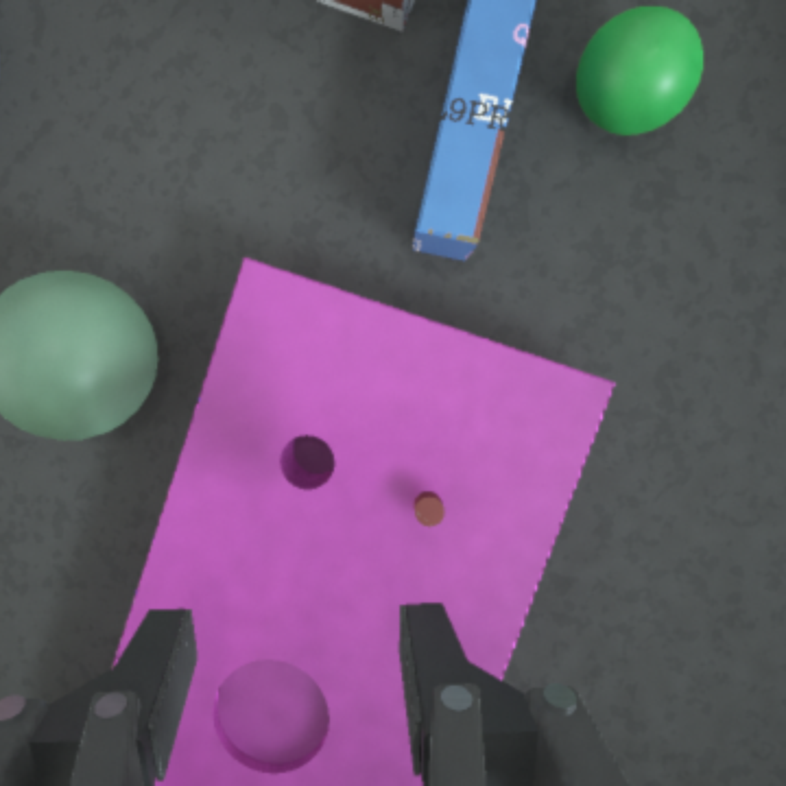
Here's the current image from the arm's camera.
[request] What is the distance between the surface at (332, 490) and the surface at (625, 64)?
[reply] Approximately 4.7in.
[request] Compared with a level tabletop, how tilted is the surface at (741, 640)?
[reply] Approximately 0°.
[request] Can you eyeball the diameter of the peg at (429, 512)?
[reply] Approximately 0.3in.
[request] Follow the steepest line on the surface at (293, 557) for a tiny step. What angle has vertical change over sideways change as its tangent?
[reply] Approximately 0°.
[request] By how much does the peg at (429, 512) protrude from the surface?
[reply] Approximately 0.3in.
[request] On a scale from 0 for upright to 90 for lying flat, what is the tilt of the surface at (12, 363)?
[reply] Approximately 82°.
